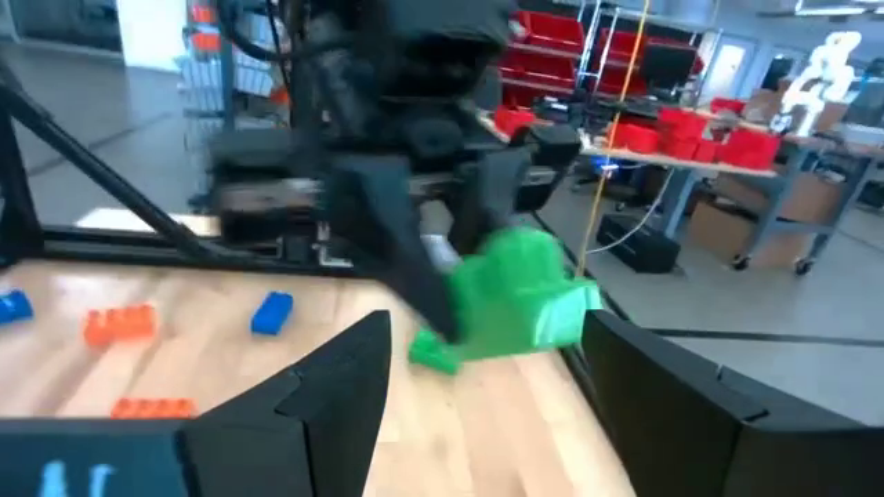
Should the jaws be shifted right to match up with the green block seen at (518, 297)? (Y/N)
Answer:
Y.
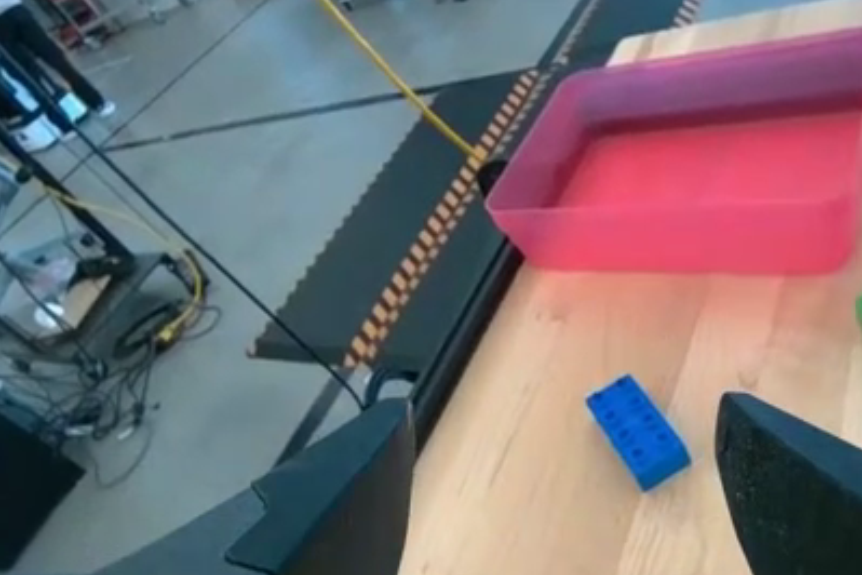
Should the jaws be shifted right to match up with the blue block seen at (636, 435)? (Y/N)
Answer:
Y.
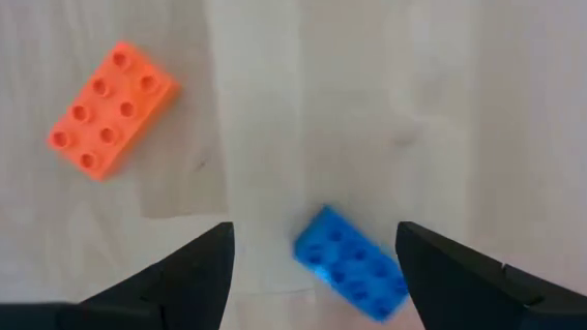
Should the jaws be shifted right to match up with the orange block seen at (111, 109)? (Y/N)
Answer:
N.
